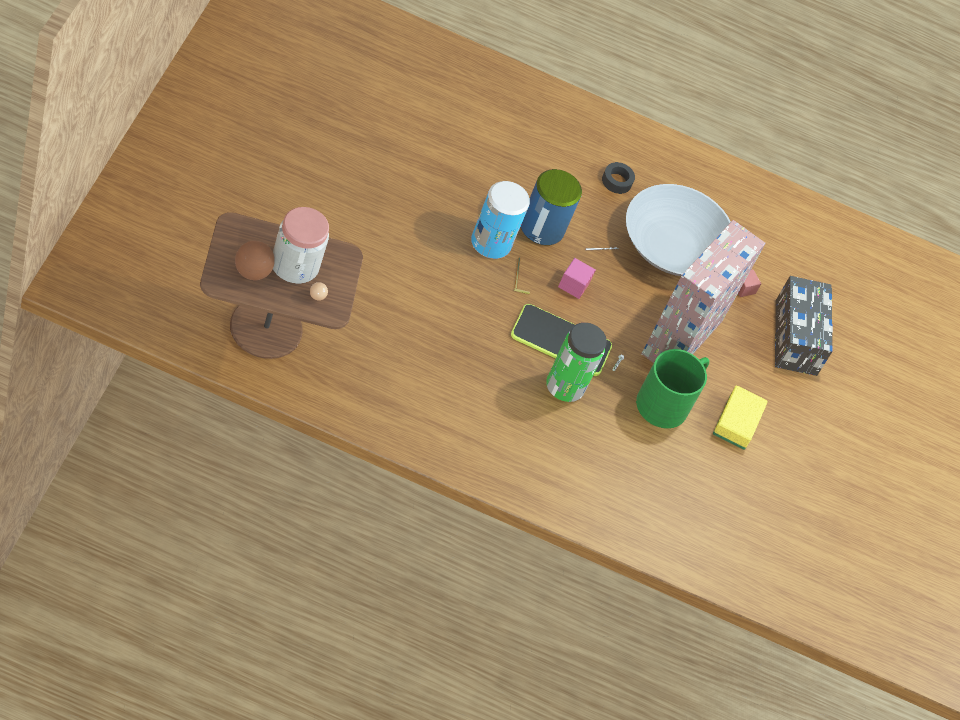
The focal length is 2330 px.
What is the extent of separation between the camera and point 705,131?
5.26m

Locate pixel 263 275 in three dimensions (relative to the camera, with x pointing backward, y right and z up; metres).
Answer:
(-3.323, -0.309, 0.121)

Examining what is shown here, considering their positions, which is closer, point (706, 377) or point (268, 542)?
point (706, 377)

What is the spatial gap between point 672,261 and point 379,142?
51.0 centimetres

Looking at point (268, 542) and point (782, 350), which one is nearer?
point (782, 350)

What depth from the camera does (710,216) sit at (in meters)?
3.80

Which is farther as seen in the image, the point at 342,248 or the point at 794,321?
the point at 794,321

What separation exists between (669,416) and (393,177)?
59.7 cm

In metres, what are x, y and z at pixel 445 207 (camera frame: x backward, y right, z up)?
(-3.714, -0.055, 0.243)

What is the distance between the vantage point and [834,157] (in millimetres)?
5310

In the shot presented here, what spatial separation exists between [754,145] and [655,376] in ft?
6.15

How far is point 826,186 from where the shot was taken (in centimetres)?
525.3

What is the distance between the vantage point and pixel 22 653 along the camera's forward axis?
13.609 feet

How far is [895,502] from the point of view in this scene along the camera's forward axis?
141.52 inches

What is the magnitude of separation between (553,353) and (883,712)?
52.22 inches

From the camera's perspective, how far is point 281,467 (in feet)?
14.74

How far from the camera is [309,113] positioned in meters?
3.76
